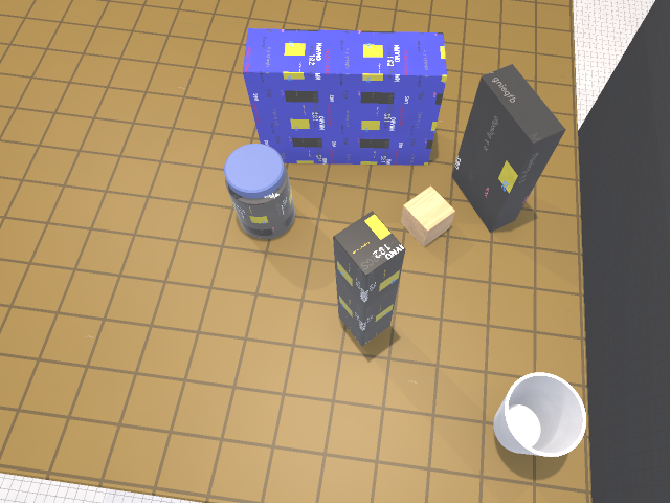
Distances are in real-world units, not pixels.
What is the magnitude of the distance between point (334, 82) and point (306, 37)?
59mm

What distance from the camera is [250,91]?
58.3cm

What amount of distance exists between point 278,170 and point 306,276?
0.432 ft

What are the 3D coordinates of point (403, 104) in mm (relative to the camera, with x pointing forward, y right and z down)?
(591, 75, -160)

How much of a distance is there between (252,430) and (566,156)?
0.509m

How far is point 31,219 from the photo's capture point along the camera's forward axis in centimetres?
67.6

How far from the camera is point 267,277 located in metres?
0.635

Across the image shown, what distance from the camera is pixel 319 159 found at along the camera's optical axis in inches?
27.21

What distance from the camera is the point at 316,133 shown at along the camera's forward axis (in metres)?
0.643

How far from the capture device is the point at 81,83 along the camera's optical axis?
0.765m

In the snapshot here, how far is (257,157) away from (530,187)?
0.965 ft

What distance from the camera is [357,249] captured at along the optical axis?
0.427m

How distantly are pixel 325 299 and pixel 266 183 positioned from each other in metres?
0.148

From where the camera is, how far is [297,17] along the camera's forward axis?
2.663 feet

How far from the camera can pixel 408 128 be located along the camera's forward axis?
2.061 ft

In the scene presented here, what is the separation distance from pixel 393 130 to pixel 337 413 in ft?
1.054

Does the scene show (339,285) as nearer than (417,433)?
Yes

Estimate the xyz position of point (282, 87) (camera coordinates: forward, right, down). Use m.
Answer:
(0.576, -0.055, -0.171)

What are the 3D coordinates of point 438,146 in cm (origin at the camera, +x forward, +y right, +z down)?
(70.7, 13.5, -13.7)
